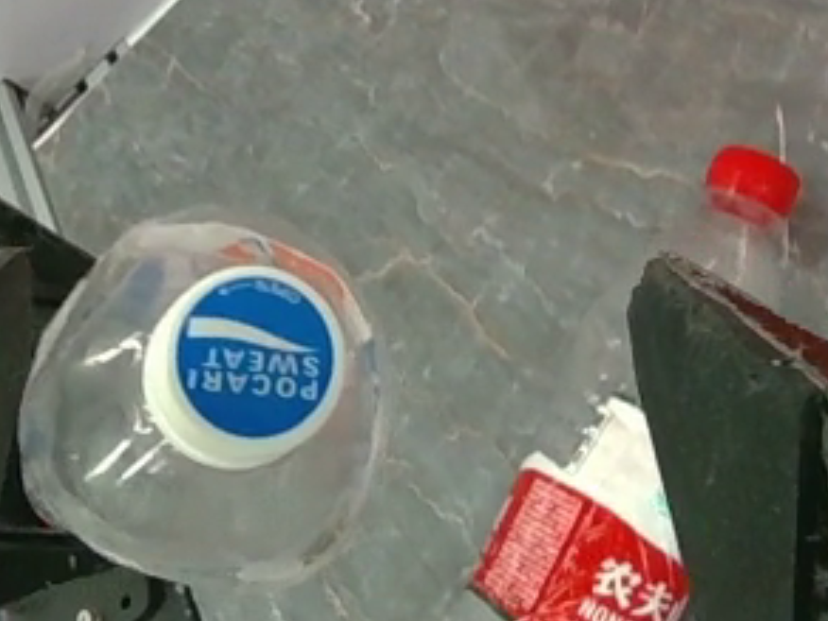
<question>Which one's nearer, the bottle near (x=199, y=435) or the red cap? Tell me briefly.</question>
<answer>The bottle is closer to the camera.</answer>
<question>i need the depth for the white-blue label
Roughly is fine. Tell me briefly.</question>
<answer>Roughly 17 cm from the viewpoint.</answer>
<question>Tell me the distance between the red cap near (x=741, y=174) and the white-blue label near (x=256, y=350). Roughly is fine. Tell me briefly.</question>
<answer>About 27 cm apart.</answer>
